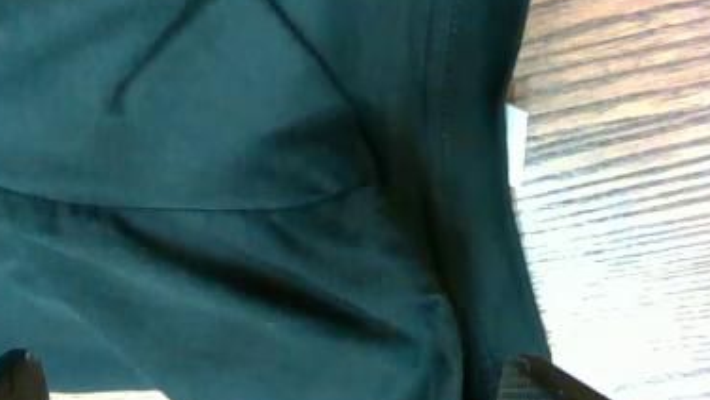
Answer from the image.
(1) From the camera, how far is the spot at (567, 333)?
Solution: 8.7 inches
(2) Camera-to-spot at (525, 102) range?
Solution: 7.4 inches
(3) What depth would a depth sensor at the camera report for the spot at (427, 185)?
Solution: 7.9 inches
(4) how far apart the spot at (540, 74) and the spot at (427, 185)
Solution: 1.9 inches
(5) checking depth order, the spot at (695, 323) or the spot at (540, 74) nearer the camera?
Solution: The spot at (540, 74)
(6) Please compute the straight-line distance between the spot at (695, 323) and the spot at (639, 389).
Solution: 1.2 inches
